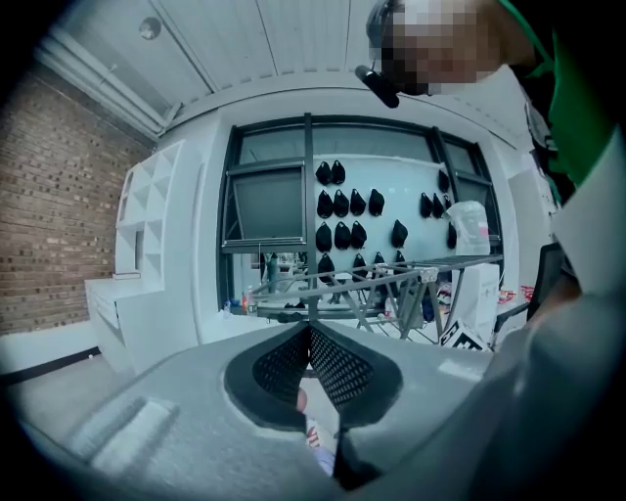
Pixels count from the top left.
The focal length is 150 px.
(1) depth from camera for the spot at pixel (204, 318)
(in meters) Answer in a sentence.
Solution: From the viewpoint of this photo, the spot at pixel (204, 318) is 1.088 m away.
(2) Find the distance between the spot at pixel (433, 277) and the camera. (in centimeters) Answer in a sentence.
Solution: Along the camera's viewing axis, the spot at pixel (433, 277) is 46.9 cm out.
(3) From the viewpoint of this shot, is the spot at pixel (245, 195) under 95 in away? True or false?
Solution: true
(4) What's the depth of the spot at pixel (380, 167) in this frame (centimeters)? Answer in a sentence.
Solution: The range from the camera to the spot at pixel (380, 167) is 139.5 cm.
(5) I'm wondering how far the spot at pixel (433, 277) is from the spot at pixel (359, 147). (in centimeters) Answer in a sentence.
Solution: The straight-line distance between the spot at pixel (359, 147) and the spot at pixel (433, 277) is 167.0 cm.
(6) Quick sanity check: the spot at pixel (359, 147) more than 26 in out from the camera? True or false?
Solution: true
